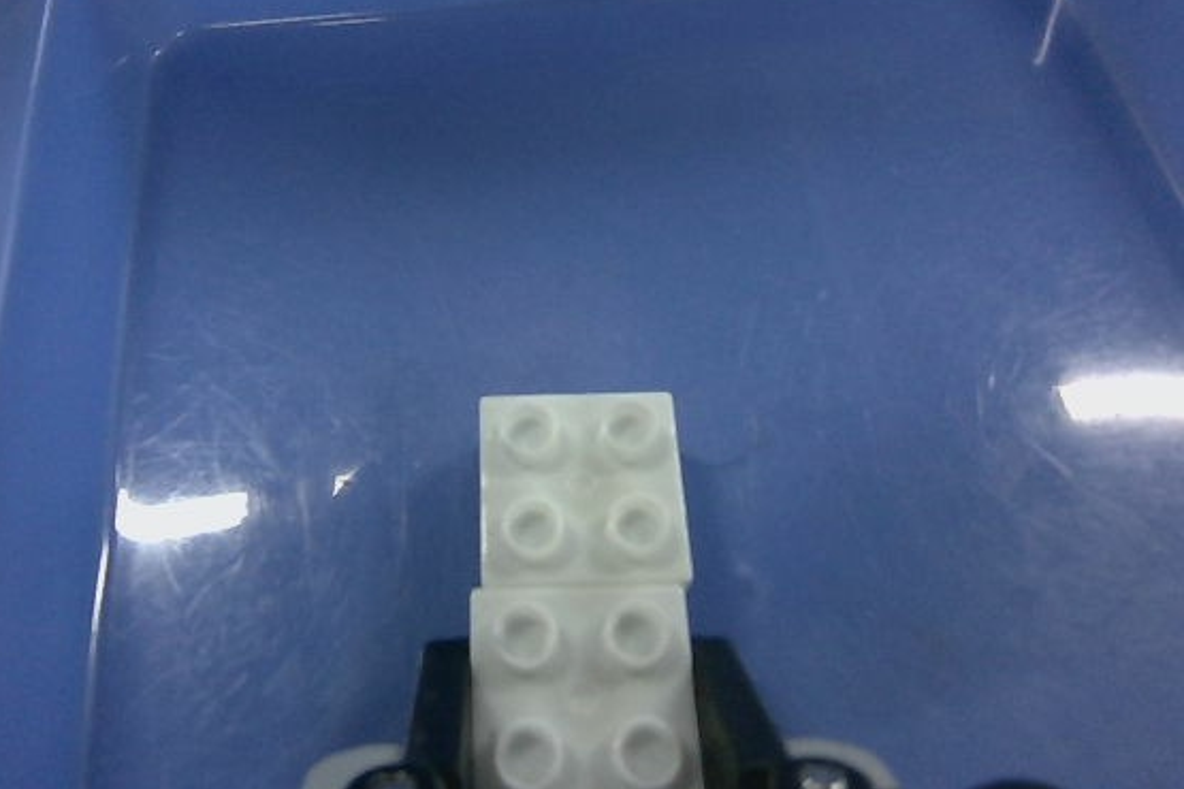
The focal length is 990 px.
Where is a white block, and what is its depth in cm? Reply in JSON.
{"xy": [583, 506], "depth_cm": 15.5}
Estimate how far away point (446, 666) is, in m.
0.147
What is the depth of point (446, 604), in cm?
16.7
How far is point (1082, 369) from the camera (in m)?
0.187
